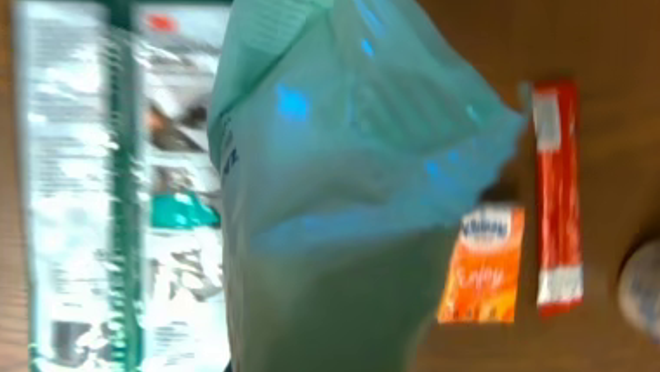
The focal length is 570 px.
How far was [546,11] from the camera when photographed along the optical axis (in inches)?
14.08

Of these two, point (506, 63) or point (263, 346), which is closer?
point (263, 346)

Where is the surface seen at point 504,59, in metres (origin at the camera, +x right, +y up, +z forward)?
(0.111, 0.081, 0.361)

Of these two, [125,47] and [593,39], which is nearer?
[125,47]

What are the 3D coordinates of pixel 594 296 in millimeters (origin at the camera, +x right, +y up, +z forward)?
(183, -76, 404)

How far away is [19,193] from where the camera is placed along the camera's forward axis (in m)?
0.34

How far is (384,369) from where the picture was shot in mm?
70

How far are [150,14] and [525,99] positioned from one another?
0.787 ft

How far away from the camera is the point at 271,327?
6.9 cm

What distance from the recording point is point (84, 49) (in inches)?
12.56

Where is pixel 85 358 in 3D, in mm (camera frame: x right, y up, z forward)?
(-156, -110, 357)

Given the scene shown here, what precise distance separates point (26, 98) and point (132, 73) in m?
0.07

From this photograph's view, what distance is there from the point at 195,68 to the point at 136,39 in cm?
3.8

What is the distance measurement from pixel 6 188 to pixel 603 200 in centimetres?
38.8

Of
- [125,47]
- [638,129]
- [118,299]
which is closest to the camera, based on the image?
[125,47]

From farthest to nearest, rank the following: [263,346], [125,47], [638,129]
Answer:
[638,129]
[125,47]
[263,346]

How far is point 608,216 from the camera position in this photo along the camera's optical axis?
0.39 m

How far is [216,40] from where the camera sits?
327mm

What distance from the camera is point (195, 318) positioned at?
1.173 feet

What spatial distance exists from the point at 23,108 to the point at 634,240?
40.9cm

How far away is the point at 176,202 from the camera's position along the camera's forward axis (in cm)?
33.9

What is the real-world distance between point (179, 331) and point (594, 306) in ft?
0.93
